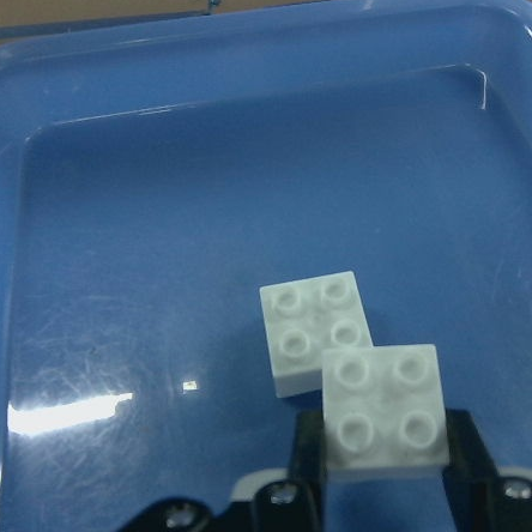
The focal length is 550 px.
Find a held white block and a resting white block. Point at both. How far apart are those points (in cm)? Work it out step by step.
Held white block: pixel (387, 409), depth: about 14.1 cm
Resting white block: pixel (313, 330), depth: about 17.2 cm
Difference across the image: about 2.6 cm
Depth difference = 17.2 - 14.1 = 3.1 cm
Straight-line distance = sqrt(difference across the image^2 + depth difference^2) = sqrt(2.6^2 + 3.1^2) = 4.0 cm
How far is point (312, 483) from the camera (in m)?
0.115
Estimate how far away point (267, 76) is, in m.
0.259
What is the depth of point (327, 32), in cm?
25.2
